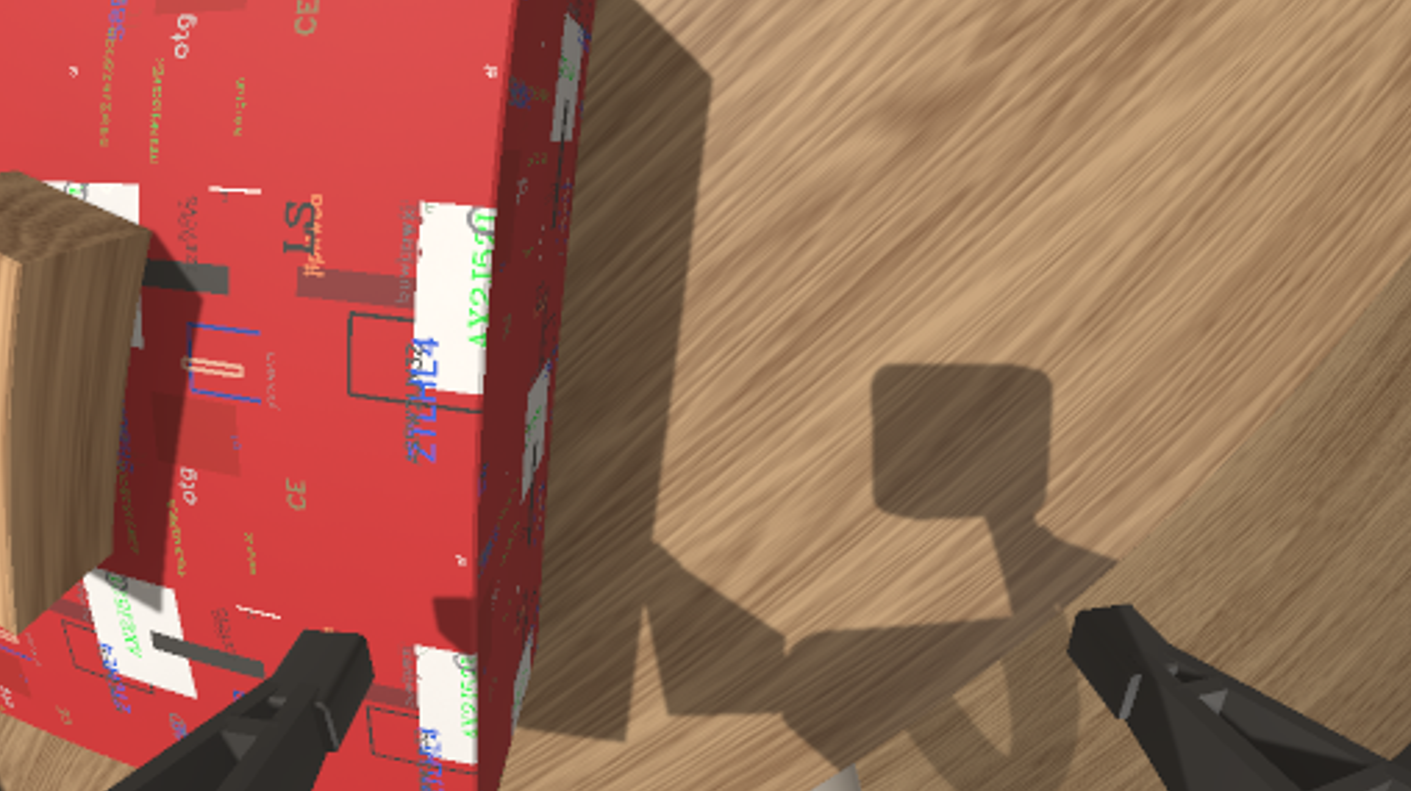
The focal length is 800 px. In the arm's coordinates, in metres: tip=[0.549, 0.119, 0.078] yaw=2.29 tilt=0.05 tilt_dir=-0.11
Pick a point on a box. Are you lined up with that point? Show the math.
Box: at (279, 292)
Spot straight below the gripper: (710, 392)
Gap right in the picture ≈ -0.078 m
Gap up in the picture ≈ 0.051 m
Picture right, in the arm's axes = (cos(yaw), sin(yaw)) = (cos(2.29), sin(2.29)) = (-0.659, 0.752)
Picture up, in the arm's axes = (-sin(yaw), cos(yaw)) = (-0.752, -0.659)
Move = gap right × picture right + gap up × picture up = -0.078 × (-0.659, 0.752) + 0.051 × (-0.752, -0.659) = (0.013, -0.092) m
Goal = tip + move = (0.549, 0.119) + (0.013, -0.092) = (0.562, 0.027) m
Length of the move = √(0.013² + (-0.092)²) = 0.093 m
Lined up (within 0.02 m)? 0.093 ≥ 0.02, so no
